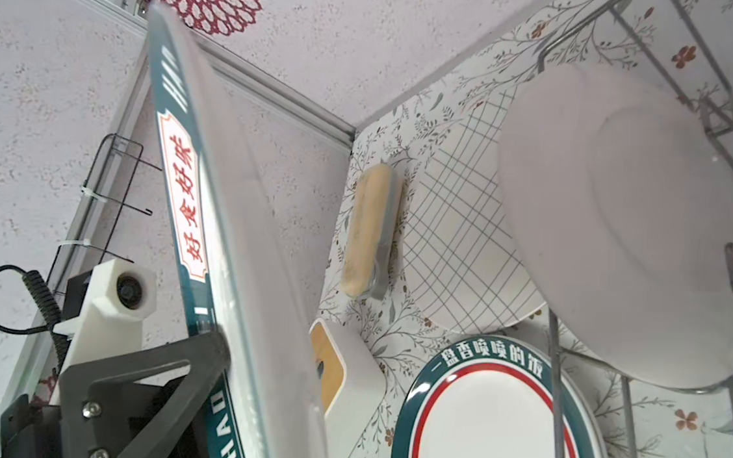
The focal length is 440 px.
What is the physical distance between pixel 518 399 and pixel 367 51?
0.520 meters

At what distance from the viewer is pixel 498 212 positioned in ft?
1.504

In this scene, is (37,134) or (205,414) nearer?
(205,414)

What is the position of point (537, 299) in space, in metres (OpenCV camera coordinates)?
(0.142, 0.058, 0.382)

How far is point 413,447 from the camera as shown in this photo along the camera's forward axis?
1.372 ft

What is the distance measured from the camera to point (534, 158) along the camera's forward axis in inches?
9.02

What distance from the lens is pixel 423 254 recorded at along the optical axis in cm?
52.9

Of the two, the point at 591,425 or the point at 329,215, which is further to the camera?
the point at 329,215

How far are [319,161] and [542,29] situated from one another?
45.8 centimetres

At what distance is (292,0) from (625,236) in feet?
1.838

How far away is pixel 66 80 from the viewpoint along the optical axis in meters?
0.608

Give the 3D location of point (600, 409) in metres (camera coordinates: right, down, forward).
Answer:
(0.164, 0.121, 0.320)

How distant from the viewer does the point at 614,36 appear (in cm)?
42.8

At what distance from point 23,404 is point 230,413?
0.333 feet

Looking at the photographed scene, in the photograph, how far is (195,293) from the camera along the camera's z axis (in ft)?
0.595

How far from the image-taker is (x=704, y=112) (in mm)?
336

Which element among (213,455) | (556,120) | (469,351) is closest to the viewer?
(213,455)

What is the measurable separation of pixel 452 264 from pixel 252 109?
49.2 cm

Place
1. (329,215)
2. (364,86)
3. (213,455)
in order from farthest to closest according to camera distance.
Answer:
(329,215) > (364,86) > (213,455)

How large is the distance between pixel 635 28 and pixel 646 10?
0.63 inches

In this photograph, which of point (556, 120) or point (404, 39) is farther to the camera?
point (404, 39)

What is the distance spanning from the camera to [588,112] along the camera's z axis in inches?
9.53

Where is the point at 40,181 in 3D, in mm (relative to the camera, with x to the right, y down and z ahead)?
(-453, -61, 567)
